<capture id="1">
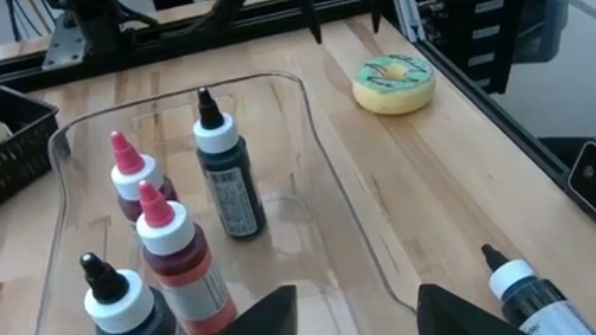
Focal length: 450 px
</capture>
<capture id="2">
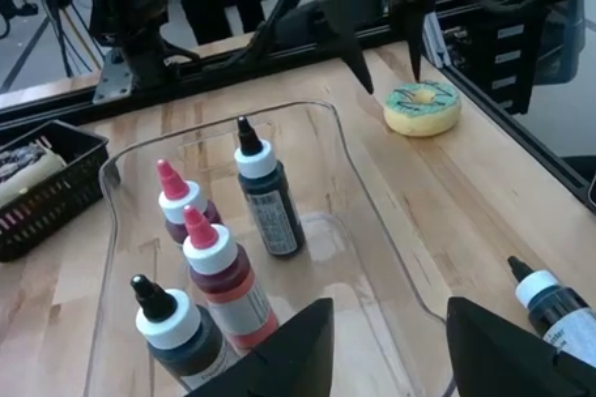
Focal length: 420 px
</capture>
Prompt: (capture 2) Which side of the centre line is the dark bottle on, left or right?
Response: Left.

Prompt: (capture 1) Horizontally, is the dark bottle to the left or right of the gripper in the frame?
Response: Right.

